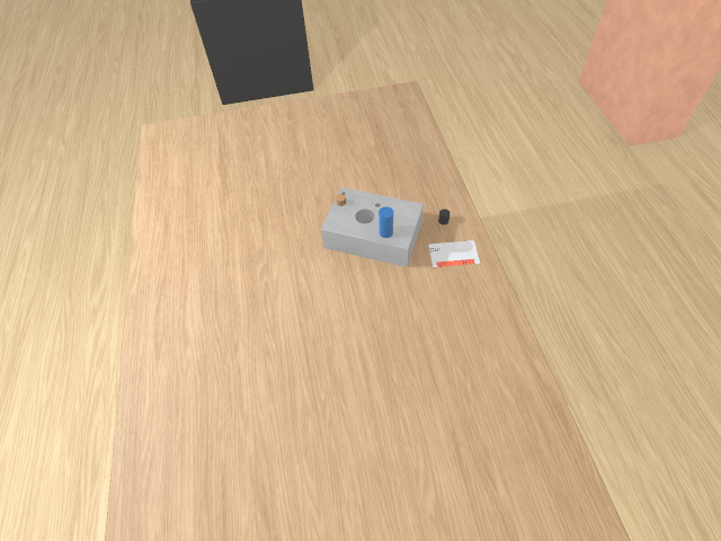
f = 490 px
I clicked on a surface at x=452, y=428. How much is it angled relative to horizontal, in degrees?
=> 0 degrees
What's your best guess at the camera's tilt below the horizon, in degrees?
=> 54 degrees
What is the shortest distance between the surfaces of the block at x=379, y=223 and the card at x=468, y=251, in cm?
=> 2.5 cm
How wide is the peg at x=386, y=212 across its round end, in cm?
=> 2.5 cm
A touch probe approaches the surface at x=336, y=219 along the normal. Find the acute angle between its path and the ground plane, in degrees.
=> 90 degrees
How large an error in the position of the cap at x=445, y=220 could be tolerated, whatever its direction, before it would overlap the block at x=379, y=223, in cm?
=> 3.2 cm
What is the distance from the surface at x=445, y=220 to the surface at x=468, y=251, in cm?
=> 7.7 cm
